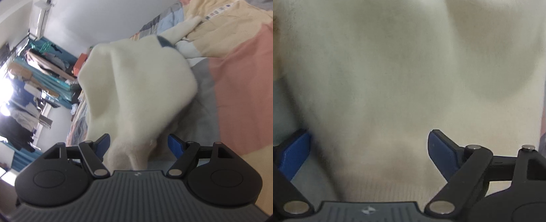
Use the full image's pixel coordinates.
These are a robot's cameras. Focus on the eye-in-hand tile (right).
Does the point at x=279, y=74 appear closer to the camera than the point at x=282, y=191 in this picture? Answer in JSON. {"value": false}
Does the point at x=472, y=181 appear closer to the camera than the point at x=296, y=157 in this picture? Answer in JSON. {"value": true}
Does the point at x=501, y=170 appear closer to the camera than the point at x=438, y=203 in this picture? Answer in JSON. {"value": false}
